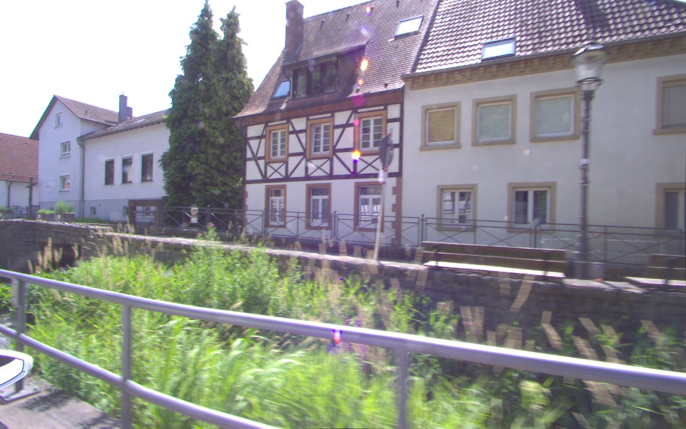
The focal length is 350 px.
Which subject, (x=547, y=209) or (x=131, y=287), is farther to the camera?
(x=547, y=209)

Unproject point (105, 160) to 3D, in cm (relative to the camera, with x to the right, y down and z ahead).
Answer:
(-1790, -439, 2642)

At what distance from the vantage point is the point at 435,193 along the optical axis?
42.1 ft

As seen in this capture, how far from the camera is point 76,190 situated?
92.8 feet

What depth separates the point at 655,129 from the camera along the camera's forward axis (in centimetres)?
1016

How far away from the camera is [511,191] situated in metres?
11.7

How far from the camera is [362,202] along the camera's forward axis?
14.3 m

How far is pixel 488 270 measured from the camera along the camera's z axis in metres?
5.52

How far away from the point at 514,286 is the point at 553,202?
24.7ft

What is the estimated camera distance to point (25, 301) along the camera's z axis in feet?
28.4

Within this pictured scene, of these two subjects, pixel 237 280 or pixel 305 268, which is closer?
pixel 237 280

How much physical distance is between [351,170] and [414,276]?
8.92 meters

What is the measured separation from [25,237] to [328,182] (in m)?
11.7

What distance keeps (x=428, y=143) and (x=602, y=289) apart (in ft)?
30.1

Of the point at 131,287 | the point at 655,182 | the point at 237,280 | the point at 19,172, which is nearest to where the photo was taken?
the point at 237,280

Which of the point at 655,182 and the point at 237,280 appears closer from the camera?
the point at 237,280

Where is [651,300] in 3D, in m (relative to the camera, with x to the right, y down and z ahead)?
(3.96, 0.98, 4.51)

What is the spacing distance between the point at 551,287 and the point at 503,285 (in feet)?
1.98

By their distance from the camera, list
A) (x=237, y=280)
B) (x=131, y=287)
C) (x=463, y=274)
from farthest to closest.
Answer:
(x=131, y=287) > (x=237, y=280) > (x=463, y=274)

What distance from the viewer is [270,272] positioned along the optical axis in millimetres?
6878

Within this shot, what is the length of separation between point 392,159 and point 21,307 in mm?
9461

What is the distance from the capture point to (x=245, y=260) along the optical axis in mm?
7623

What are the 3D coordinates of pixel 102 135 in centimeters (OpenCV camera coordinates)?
(-1818, -617, 2645)
